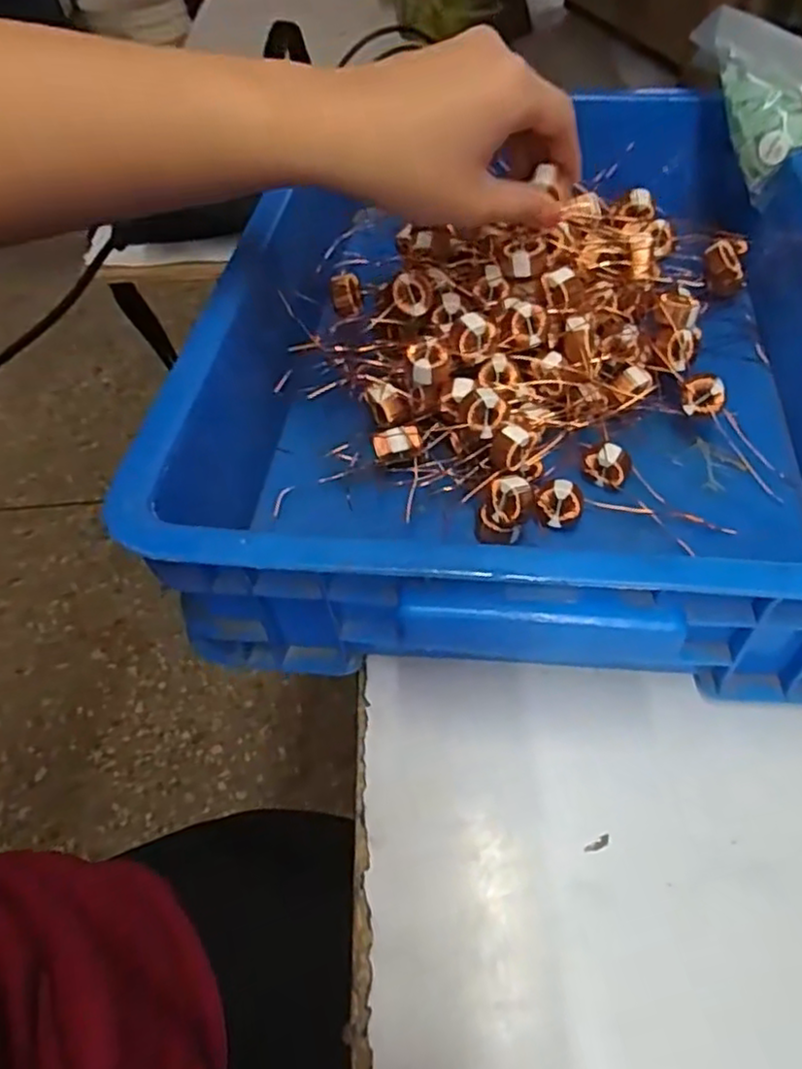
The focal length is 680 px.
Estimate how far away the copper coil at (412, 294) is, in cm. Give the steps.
Endpoints: (412, 270), (412, 318)
Real size ~ 2.6 cm
Size in the image = 318 - 270 = 48 px
Distance from the camera = focal length * real size / size in the image = 680 * 2.6 / 48 = 36.8 cm
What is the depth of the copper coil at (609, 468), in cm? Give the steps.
Endpoints: (606, 440), (606, 489)
Real size ~ 2.6 cm
Size in the image = 489 - 440 = 49 px
Distance from the camera = focal length * real size / size in the image = 680 * 2.6 / 49 = 36.1 cm
